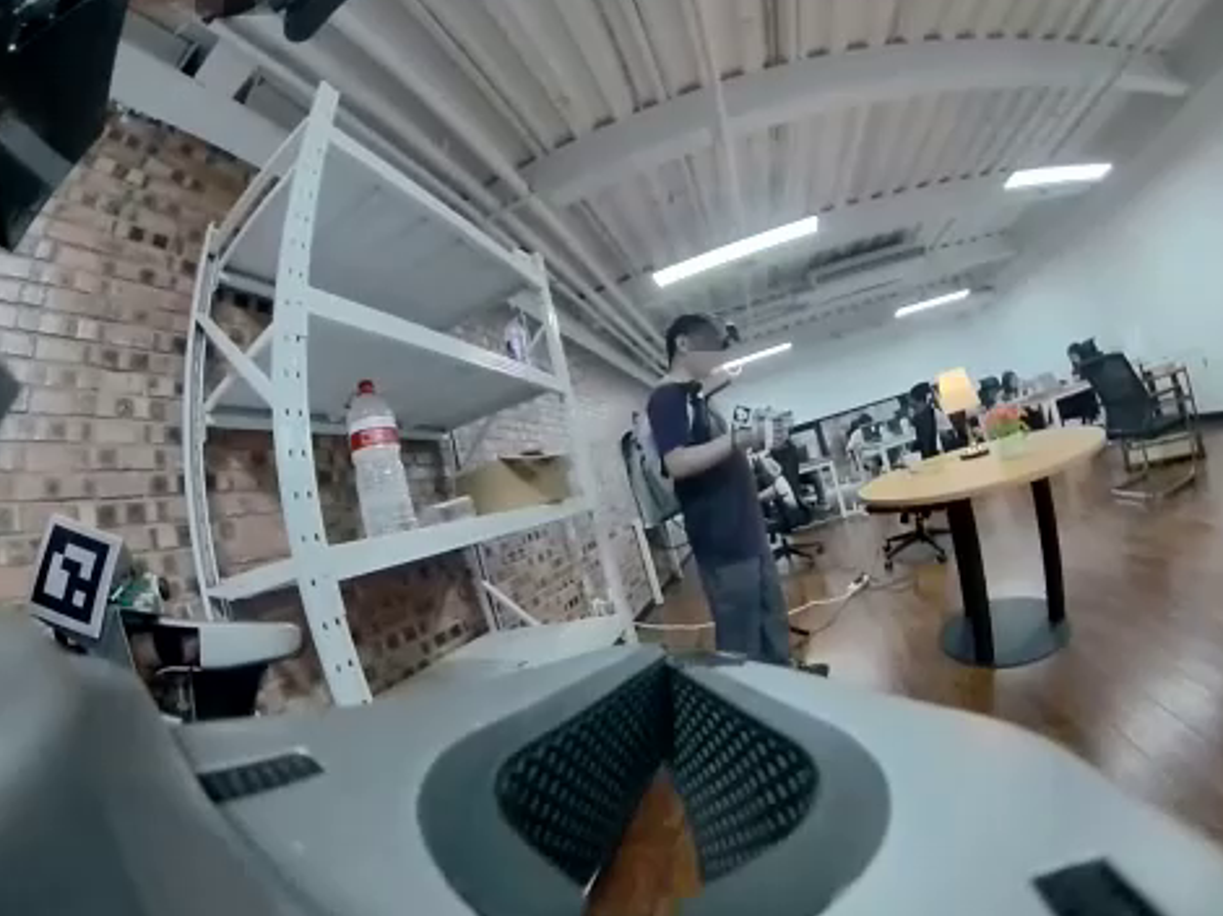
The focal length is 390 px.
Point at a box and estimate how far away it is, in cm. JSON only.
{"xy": [511, 482], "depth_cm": 95.1}
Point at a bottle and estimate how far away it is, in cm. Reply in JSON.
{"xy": [378, 459], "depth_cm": 66.1}
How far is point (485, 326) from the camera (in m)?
2.177
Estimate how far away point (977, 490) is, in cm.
96.0
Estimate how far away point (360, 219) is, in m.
0.793
